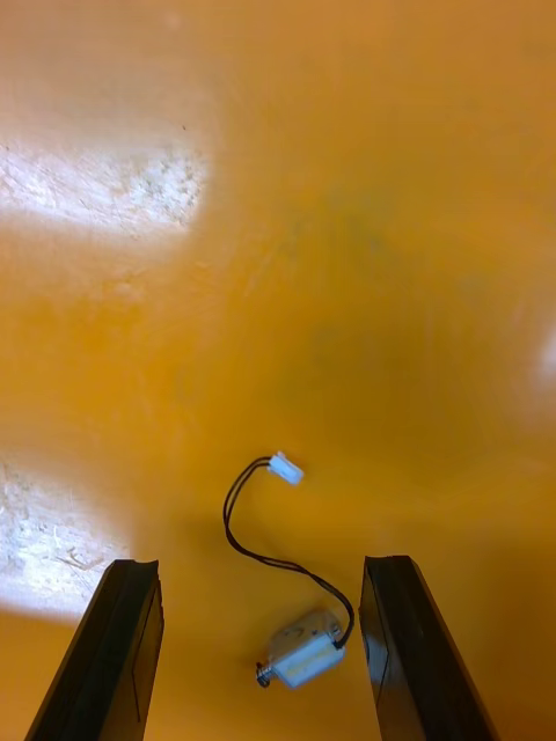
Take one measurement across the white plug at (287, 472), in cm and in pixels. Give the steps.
True size ~ 1.0 cm
Opposite edges: (271, 459), (299, 482)
Size in pixels = sqrt((299 - 271)**2 + (482 - 459)**2) = 36 px
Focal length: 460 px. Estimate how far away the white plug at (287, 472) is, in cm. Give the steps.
Depth = focal length * true size / size in pixels = 460 * 1.0 / 36 = 12.8 cm
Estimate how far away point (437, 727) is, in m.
0.063
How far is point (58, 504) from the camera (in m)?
0.125
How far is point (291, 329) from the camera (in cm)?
11.7
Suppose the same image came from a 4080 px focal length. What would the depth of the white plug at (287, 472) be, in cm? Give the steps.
Depth = focal length * true size / size in pixels = 4080 * 1.0 / 36 = 113.3 cm
